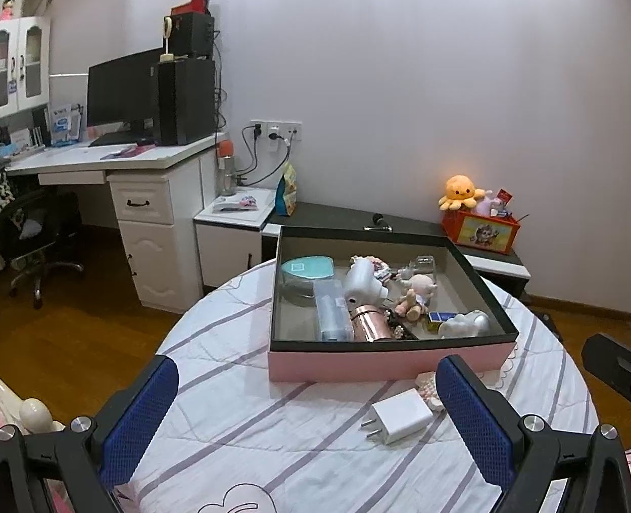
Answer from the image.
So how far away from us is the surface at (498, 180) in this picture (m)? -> about 1.309 m
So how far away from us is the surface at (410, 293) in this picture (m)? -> about 0.362 m
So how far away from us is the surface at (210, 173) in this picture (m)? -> about 1.308 m
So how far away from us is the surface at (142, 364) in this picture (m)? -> about 1.070 m
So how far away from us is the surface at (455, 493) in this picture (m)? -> about 0.193 m
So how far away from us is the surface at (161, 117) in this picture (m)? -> about 1.061 m
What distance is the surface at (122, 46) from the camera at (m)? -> about 1.192 m
